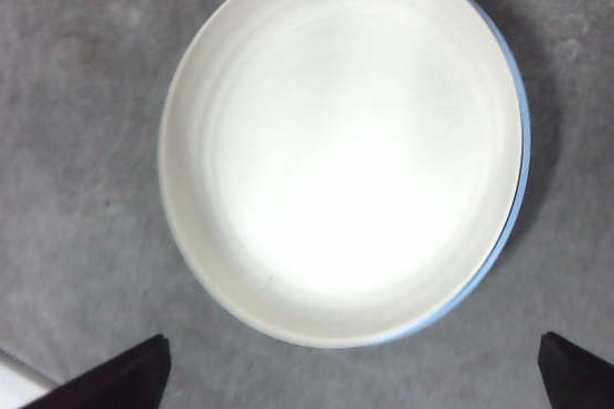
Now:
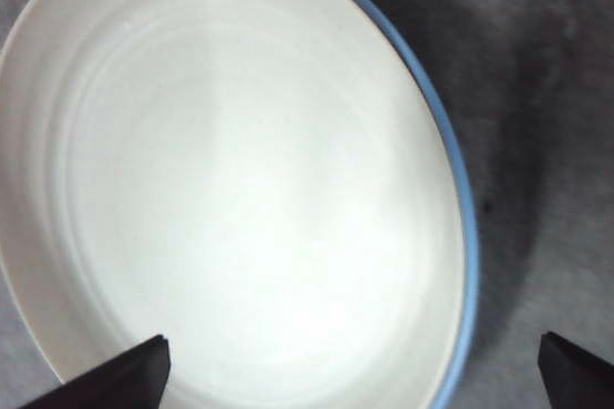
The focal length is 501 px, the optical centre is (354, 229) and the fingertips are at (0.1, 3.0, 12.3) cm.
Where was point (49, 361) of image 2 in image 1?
[183, 242]
